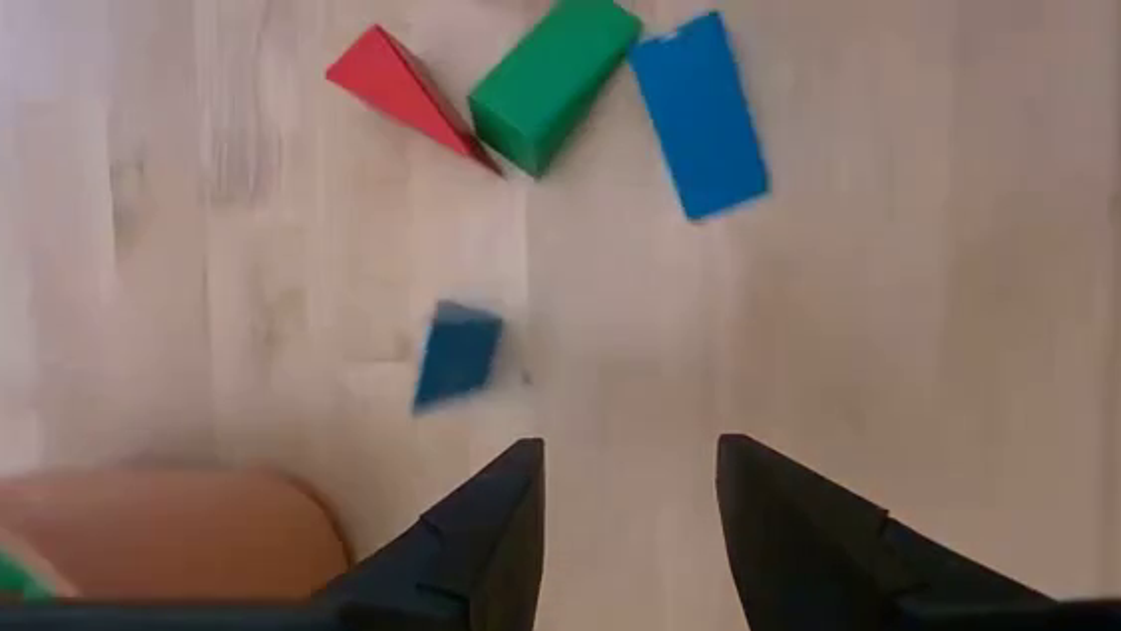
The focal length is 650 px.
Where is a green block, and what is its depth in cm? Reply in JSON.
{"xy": [532, 100], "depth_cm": 21.3}
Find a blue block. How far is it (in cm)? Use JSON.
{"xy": [681, 60], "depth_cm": 20.3}
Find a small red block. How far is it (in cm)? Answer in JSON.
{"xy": [377, 70], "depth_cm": 21.6}
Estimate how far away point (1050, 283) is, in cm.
20.1
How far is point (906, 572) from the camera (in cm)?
6.2
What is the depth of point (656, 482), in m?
0.235
